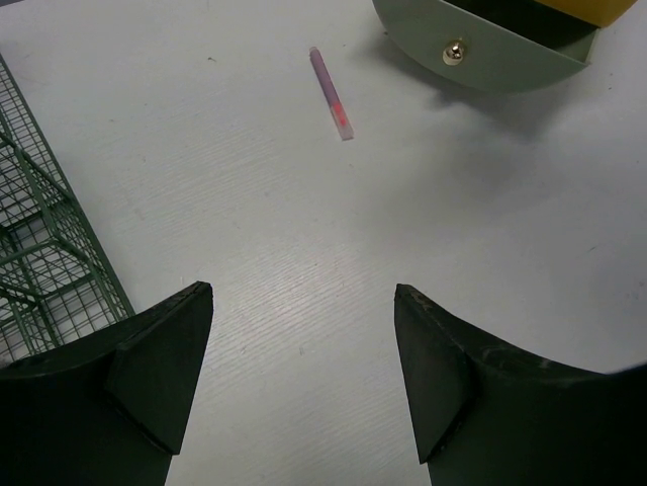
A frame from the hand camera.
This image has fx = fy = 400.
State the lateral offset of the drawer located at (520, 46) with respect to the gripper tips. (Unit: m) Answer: Roughly 0.188m right.
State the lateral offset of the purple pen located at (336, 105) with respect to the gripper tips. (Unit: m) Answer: Roughly 0.025m right.
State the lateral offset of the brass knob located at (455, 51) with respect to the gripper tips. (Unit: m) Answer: Roughly 0.137m right.
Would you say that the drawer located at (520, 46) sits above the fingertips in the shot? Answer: Yes.
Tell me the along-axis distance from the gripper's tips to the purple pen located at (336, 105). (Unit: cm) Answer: That'd be 30.3cm.
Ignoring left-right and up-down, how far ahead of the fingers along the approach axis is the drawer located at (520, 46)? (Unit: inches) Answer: 11.2in.
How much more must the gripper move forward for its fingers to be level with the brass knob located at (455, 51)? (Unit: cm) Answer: Something like 30.3cm.
